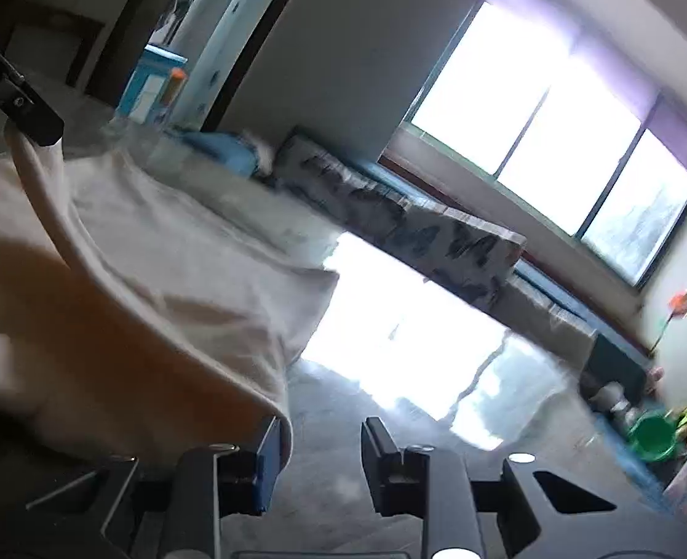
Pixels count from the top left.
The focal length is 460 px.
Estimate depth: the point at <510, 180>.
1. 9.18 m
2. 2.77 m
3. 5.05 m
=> 2.
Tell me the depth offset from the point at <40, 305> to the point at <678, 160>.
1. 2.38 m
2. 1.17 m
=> 1.
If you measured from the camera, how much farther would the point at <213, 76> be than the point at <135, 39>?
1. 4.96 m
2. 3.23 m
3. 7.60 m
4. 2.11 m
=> 4.
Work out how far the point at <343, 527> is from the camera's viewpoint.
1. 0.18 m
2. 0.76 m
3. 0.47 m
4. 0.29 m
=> 1.
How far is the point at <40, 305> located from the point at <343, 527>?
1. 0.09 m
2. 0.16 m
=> 2.
